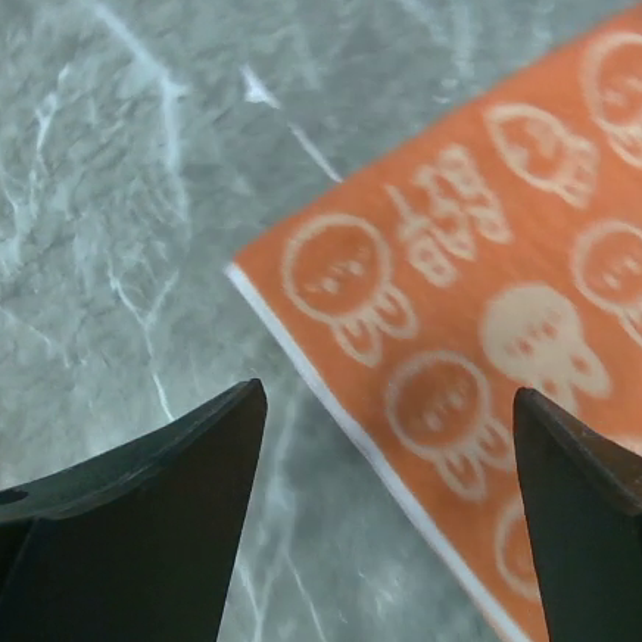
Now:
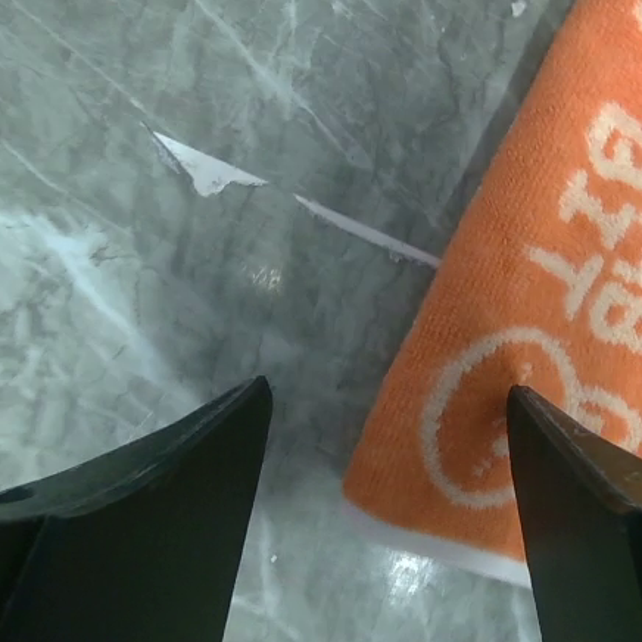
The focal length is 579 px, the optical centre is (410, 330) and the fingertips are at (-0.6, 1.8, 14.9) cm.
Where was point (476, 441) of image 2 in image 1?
[317, 268]
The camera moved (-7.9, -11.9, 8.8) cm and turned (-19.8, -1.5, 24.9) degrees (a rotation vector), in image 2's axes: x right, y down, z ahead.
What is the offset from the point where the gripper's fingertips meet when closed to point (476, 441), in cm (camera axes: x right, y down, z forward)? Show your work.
In image 1: (317, 268)
Lens distortion: small
Corrected for the turn = (317, 268) rotated by (19.8, 1.5, -24.9) degrees = (260, 105)
Disparity in y = 105 - 441 = -336 px
Pixels from centre = 105 - 330 = -225 px
Depth = (focal length * move down - pixels from centre * move ahead) / disparity = (579 * (-11.9) - (-225) * 8.8) / (-336) = (-6890.1 - (-1980)) / (-336) = -4910.1 / (-336) = 14.6 cm
Right of the camera = (x - centre x) * depth / focal length = (476 - 410) * 14.6 / 579 = 1.7 cm
Down from the camera = (y - centre y) * depth / focal length = (441 - 330) * 14.6 / 579 = 2.8 cm
Offset = (right, down, depth) - fingertips = (1.7, 2.8, 14.6) - (-0.6, 1.8, 14.9) = (2.3, 1.0, -0.3) cm
Between the fingers? maybe
